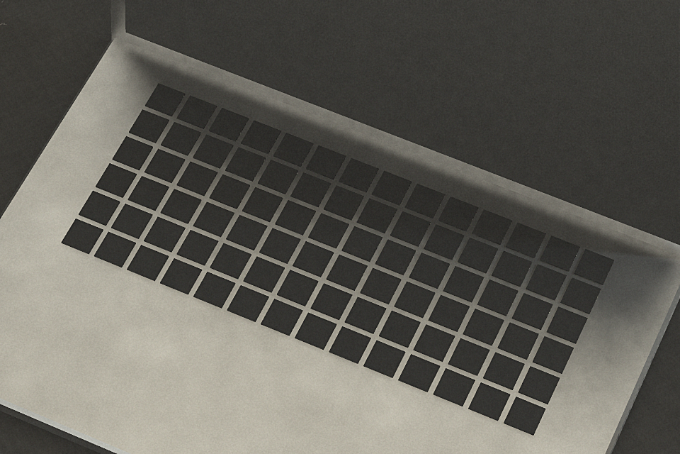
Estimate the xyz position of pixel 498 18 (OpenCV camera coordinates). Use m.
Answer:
(0.077, -0.102, 1.155)

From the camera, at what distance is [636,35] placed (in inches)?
44.22

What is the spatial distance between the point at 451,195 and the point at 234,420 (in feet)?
0.568

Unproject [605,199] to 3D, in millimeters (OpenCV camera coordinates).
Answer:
(136, -14, 1219)

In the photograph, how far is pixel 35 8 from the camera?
1.320m

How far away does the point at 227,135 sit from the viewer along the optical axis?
1.261 m

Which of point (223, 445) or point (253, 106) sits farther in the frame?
point (253, 106)

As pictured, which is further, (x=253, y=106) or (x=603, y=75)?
(x=253, y=106)

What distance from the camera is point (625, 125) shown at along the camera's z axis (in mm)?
1172

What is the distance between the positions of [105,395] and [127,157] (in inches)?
5.57

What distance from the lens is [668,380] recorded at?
1.201m

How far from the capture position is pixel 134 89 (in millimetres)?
1277

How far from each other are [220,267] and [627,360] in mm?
212

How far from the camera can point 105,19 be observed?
131.7 centimetres

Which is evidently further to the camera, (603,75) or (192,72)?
(192,72)

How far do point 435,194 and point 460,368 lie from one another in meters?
0.104

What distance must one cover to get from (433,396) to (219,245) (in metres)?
0.139

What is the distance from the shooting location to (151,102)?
127.2cm

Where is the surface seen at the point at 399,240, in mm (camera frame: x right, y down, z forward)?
(31, 7, 1229)

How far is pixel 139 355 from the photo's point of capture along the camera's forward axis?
1191mm

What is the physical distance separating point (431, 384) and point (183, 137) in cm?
19.5
